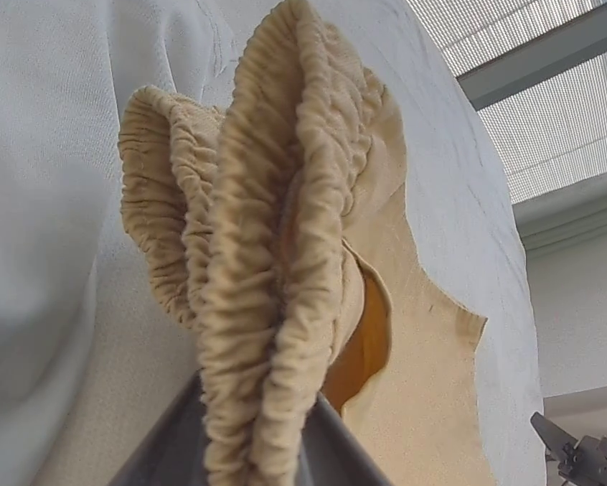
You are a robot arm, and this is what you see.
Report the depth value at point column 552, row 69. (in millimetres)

1162

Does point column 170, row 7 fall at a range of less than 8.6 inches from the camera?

Yes.

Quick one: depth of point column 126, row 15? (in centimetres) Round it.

11

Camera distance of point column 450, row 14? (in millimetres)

1155

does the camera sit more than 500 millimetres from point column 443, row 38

Yes.

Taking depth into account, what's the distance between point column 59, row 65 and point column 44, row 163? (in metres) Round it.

0.03

